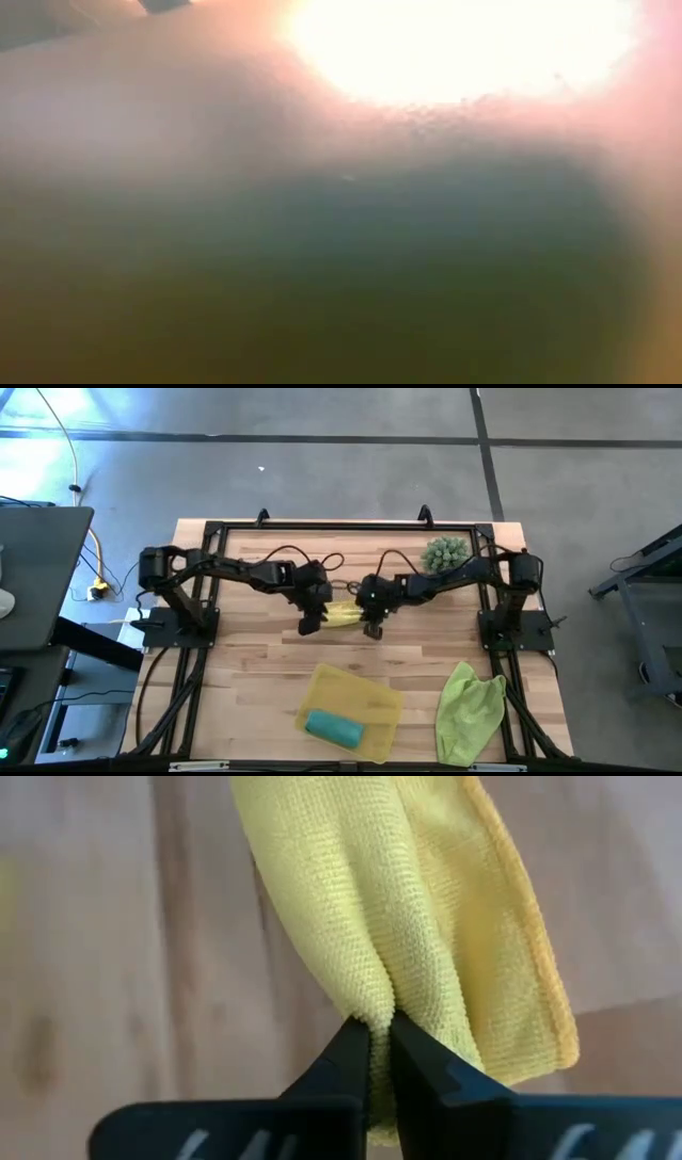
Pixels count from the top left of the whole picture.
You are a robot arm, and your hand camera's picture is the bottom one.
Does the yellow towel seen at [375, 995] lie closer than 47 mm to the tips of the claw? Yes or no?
yes
